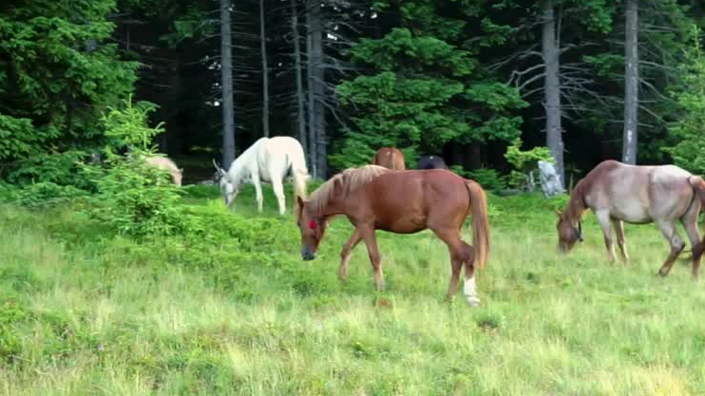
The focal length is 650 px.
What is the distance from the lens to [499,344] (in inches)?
218

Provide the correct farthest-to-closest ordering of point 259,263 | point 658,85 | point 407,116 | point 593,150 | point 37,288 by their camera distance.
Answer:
1. point 593,150
2. point 658,85
3. point 407,116
4. point 259,263
5. point 37,288

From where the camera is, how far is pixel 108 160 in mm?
10523

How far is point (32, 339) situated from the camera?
5.37m

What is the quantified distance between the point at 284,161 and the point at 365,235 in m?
6.63

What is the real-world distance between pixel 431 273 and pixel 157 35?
2147cm

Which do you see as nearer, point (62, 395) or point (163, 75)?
point (62, 395)

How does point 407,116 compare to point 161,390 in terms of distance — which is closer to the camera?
point 161,390

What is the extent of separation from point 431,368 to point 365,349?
68 centimetres

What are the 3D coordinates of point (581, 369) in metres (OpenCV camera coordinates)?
(1.77, 1.32, 4.74)

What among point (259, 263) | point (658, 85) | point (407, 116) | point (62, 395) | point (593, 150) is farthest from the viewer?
point (593, 150)

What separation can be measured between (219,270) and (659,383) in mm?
5638

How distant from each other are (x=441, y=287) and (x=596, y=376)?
148 inches

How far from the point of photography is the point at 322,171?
66.7 feet

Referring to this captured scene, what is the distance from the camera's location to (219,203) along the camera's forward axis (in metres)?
11.4

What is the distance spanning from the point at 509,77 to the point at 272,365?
2030 centimetres

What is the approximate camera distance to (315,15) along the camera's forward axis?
20775 mm

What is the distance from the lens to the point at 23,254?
8.95m

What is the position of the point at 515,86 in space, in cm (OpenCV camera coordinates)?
(589, -399, 2299)

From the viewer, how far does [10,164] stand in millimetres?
13360

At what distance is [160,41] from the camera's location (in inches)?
965

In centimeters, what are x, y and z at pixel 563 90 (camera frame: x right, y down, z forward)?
(805, -408, 2403)

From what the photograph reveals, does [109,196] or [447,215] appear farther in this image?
[109,196]
